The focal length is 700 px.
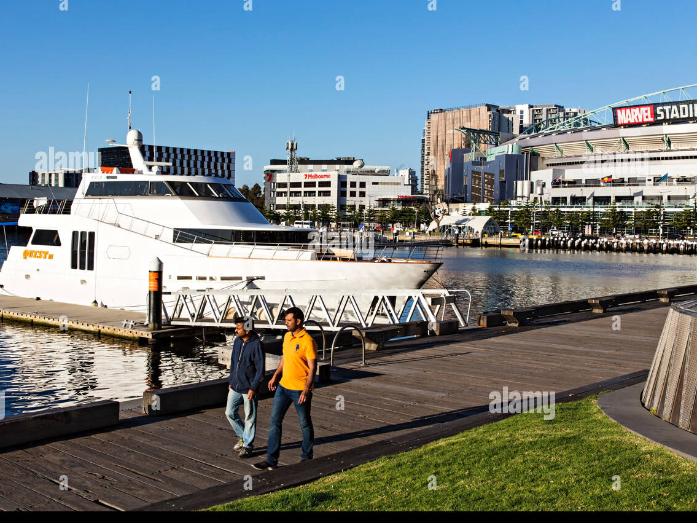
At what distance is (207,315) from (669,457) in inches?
899

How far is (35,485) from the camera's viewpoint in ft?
25.4

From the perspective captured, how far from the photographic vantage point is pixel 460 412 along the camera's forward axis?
1107cm

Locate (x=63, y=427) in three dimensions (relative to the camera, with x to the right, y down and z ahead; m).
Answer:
(-3.91, 2.27, 9.59)

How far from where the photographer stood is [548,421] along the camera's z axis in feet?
31.6

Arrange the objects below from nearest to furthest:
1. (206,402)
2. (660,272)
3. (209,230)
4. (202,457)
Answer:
(202,457), (206,402), (209,230), (660,272)

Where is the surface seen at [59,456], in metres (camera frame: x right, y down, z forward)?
(-3.64, 2.45, 8.78)

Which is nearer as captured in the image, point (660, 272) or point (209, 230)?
point (209, 230)

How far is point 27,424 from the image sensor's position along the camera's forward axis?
9.25 metres

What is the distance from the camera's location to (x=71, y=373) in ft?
69.3

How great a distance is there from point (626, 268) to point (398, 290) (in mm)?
63404

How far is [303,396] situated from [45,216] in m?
28.4

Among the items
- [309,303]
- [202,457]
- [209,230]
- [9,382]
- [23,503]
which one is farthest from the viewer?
[209,230]

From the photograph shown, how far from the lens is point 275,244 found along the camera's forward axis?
95.8 ft

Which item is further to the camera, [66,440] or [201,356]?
[201,356]

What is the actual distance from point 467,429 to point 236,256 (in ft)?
64.1

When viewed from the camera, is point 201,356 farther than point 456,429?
Yes

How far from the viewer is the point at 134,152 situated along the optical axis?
35409 millimetres

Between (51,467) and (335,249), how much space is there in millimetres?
20607

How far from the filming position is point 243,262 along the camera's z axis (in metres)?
27.3

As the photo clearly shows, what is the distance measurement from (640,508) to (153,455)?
226 inches

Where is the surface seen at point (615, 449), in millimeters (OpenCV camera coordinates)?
(3022, 2127, 7975)

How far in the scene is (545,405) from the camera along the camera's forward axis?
35.6 feet
